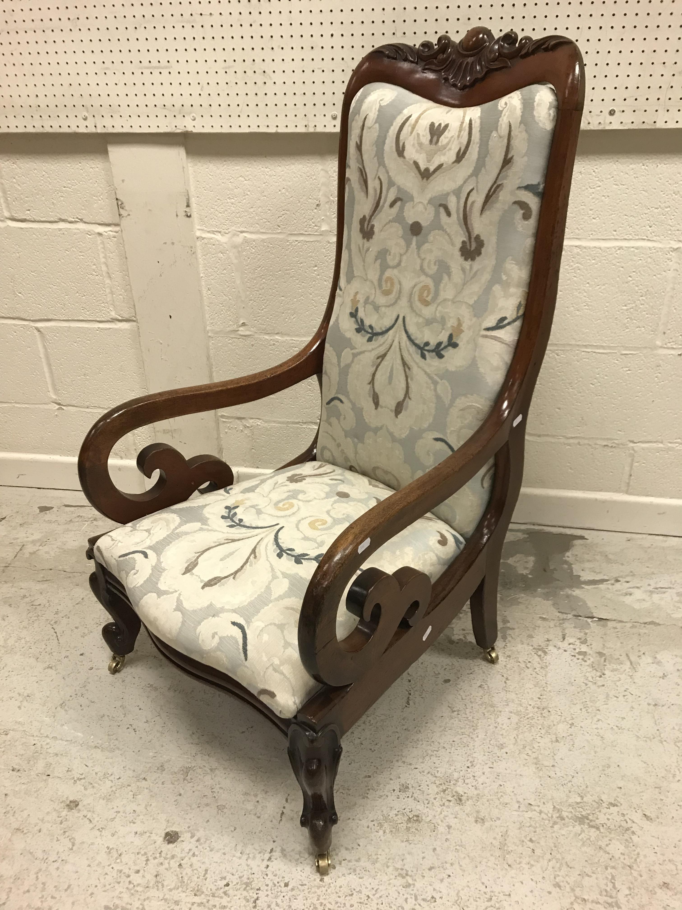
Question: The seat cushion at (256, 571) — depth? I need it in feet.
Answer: 4.0 feet

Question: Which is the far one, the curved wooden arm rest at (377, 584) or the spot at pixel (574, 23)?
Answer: The spot at pixel (574, 23)

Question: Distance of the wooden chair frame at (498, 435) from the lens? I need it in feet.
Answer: 4.1 feet

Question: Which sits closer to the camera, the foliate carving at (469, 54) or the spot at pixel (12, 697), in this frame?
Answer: The foliate carving at (469, 54)

